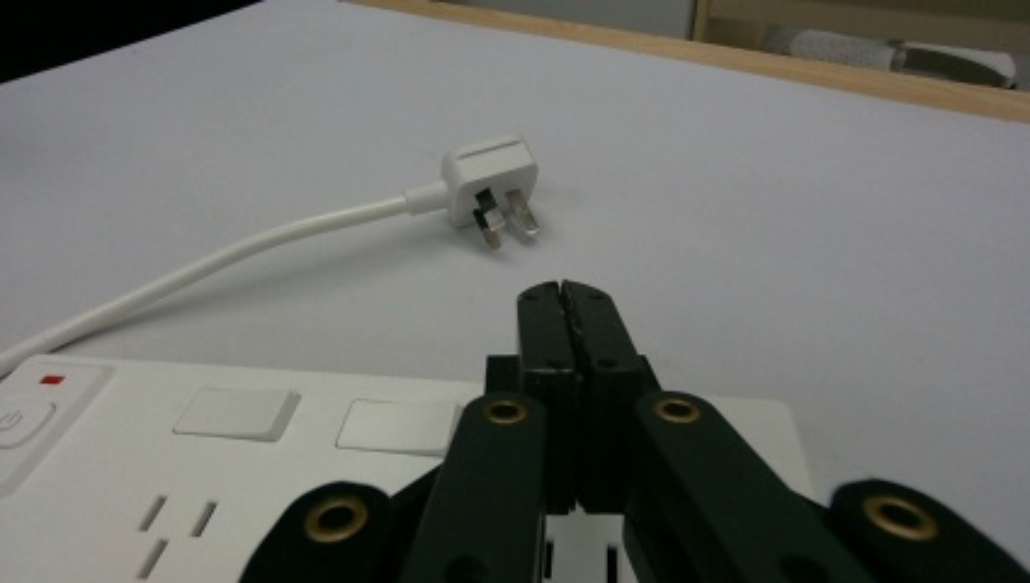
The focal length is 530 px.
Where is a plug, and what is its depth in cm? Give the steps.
Position in the image: (484, 188)
Opposite edges: (461, 147), (489, 243)
Span in pixels = √((489 - 461)² + (243 - 147)²) = 100 px
Actual span ≈ 3.8 cm
Depth = focal length × actual span / span in pixels = 530 × 3.8 / 100 = 20.1 cm
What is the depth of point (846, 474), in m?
0.136
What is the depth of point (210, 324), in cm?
19.3
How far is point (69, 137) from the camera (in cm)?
32.7
